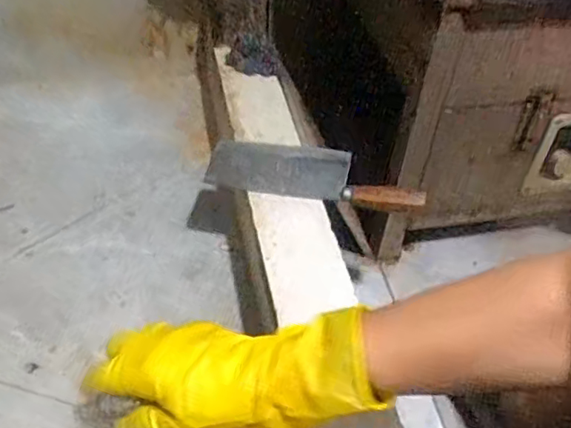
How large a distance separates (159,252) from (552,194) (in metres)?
0.676

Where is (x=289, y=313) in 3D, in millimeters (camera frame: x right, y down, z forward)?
(4, 109, 630)

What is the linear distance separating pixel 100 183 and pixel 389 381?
745mm

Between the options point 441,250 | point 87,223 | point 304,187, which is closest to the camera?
point 304,187

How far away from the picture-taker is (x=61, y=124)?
1.100 metres

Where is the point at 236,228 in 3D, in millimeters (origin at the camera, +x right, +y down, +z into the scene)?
(-75, 22, 897)

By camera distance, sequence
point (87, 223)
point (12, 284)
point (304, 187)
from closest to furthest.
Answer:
point (304, 187) → point (12, 284) → point (87, 223)

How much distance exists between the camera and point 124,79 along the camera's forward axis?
3.854 ft

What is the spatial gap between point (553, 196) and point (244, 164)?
57.6 centimetres

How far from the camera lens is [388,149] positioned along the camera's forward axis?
1.182 metres

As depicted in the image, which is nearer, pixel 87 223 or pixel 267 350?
pixel 267 350

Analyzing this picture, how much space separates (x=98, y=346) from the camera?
76.0cm

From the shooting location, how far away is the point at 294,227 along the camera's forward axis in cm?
70.8

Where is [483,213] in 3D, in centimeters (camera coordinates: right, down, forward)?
(34.8, -0.1, 100.4)

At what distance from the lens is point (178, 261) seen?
2.841ft

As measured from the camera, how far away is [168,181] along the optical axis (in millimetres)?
992

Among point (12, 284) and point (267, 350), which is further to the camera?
point (12, 284)

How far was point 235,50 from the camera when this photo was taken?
0.987 metres

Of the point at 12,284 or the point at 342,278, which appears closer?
the point at 342,278

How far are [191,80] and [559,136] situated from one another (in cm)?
69.9

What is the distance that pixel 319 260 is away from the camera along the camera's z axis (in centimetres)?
66.9

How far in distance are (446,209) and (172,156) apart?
491 millimetres

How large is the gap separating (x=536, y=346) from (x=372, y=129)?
871 millimetres
